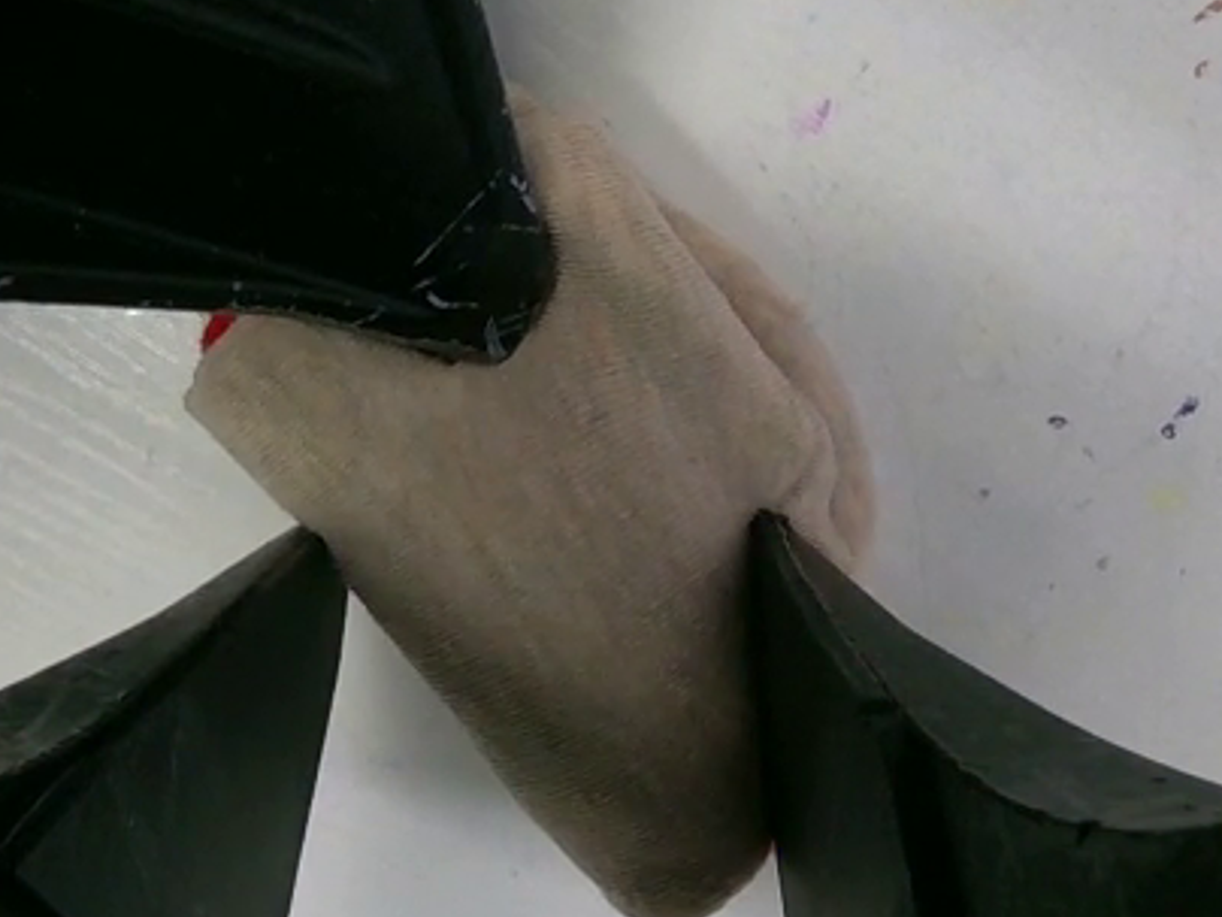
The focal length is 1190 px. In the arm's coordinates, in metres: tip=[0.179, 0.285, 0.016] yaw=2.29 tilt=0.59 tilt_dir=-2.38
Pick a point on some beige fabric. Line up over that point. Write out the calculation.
Beige fabric: at (536, 516)
Spot straight below the gripper: (542, 552)
Offset right in the image ~ 0.001 m
Offset up in the image ~ 0.011 m
Image right, in the arm's axes = (cos(yaw), sin(yaw)) = (cos(2.29), sin(2.29)) = (-0.659, 0.752)
Image up, in the arm's axes = (-sin(yaw), cos(yaw)) = (-0.752, -0.659)
Move = offset right * image right + offset up * image up = 0.001 * (-0.659, 0.752) + 0.011 * (-0.752, -0.659) = (-0.009, -0.006) m
Target = tip + move = (0.179, 0.285) + (-0.009, -0.006) = (0.170, 0.279) m
Distance to move = sqrt((-0.009)**2 + (-0.006)**2) = 0.011 m
Lined up before the move (within 0.02 m)? 0.011 < 0.02, so yes
